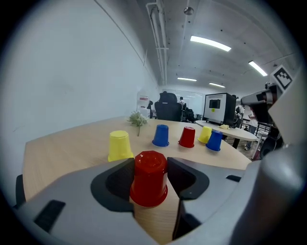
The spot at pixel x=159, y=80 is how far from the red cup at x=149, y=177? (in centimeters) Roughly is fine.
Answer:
around 585cm
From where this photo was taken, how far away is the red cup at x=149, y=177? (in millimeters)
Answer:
around 88mm
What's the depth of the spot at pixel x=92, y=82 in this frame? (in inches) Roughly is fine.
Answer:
around 21in
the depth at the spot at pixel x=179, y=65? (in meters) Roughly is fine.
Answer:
around 3.68m
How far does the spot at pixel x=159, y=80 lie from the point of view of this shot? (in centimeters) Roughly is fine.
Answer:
around 493cm
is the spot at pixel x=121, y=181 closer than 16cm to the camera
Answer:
yes
